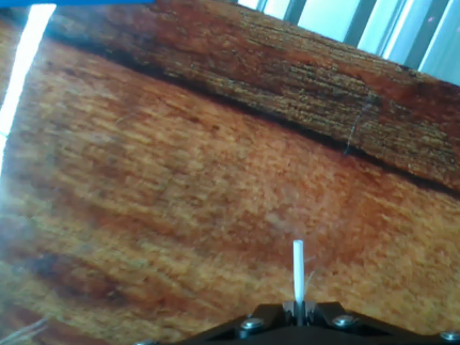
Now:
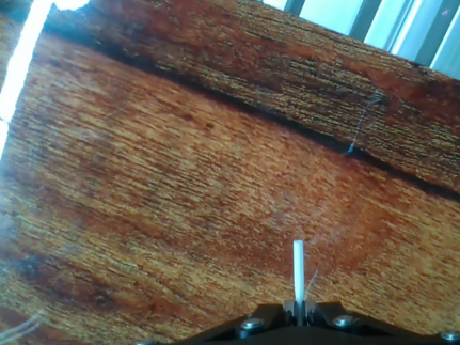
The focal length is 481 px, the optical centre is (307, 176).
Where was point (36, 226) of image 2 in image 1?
[50, 227]
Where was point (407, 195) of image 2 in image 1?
[400, 189]
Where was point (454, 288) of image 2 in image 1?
[446, 277]
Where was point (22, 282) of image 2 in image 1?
[37, 281]
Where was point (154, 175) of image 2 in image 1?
[163, 175]
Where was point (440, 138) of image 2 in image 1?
[429, 135]
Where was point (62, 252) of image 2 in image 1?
[74, 251]
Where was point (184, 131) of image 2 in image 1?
[191, 133]
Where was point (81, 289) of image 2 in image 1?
[93, 287]
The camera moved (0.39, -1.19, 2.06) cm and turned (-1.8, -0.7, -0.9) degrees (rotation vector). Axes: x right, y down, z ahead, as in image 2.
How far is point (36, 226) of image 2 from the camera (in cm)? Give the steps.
In image 1: (50, 227)
Lens distortion: small
Without the rotation = (50, 227) rotated by (1.8, 0.7, 0.9) degrees = (58, 208)
Shift in x = 58 - 36 = 22 px
Pixels from centre = 58 - 307 = -249 px
Depth = (focal length × move right - pixels from centre × move ahead) / shift = (481 × 0.39 - (-249) × 2.06) / 22 = (187.59 - (-512.94)) / 22 = 700.53 / 22 = 31.8 cm
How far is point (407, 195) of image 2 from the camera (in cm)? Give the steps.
In image 1: (400, 189)
Lens distortion: small
Without the rotation = (400, 189) rotated by (1.8, 0.7, 0.9) degrees = (406, 175)
Shift in y = 175 - 195 = -20 px
Pixels from centre = 175 - 176 = -1 px
Depth = (focal length × move down - pixels from centre × move ahead) / shift = (481 × (-1.19) - (-1) × 2.06) / (-20) = (-572.39 - (-2.06)) / (-20) = -570.33 / (-20) = 28.5 cm
